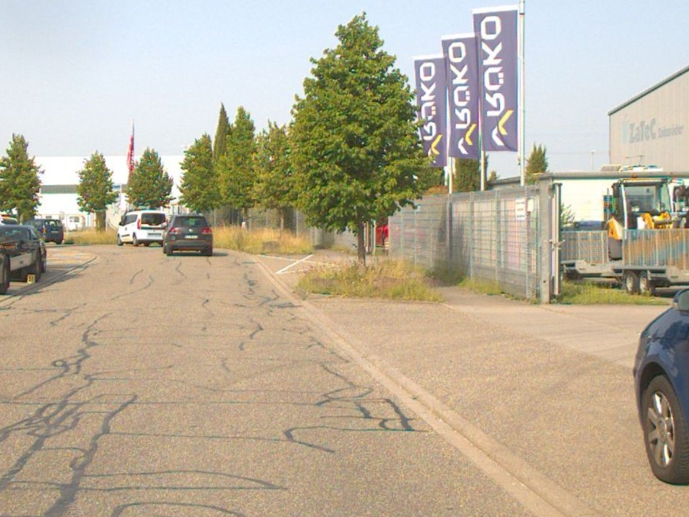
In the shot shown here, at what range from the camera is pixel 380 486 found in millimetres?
7690

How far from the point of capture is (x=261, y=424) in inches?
392

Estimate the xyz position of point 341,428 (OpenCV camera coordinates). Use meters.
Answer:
(-0.03, 1.29, 9.85)

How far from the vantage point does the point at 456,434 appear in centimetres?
969

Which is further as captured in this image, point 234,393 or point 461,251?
point 461,251

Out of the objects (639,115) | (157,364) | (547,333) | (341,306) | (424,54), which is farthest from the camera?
(639,115)

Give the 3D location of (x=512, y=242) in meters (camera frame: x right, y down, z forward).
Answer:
(3.55, -0.33, 26.54)

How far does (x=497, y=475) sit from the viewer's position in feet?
26.6

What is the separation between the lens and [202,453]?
8544mm

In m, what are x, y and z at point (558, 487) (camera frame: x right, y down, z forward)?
(1.27, 1.30, 7.50)

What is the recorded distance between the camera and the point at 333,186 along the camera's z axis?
26.3 meters

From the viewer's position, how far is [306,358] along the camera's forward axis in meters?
15.0

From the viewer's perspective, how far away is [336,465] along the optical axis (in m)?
8.30

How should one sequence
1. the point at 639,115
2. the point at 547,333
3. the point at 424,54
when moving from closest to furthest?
the point at 547,333
the point at 424,54
the point at 639,115

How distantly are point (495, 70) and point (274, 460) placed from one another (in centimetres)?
2054

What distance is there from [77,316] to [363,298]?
6020 mm

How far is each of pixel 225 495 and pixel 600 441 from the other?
303cm

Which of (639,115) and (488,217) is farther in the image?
(639,115)

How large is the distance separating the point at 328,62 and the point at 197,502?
814 inches

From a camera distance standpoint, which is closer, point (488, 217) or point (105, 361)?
point (105, 361)

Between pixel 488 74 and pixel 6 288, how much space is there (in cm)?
1209

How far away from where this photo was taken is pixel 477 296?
80.9 feet

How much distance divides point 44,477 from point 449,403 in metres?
4.32
